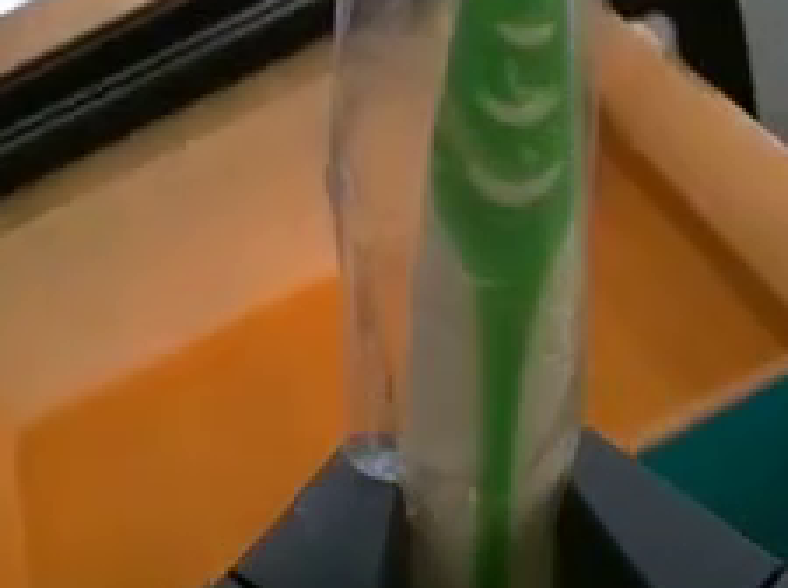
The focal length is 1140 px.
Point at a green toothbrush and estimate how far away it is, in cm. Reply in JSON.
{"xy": [495, 376], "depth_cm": 8.3}
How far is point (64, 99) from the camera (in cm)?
54.3
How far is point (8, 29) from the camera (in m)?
0.606
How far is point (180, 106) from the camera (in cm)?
50.5
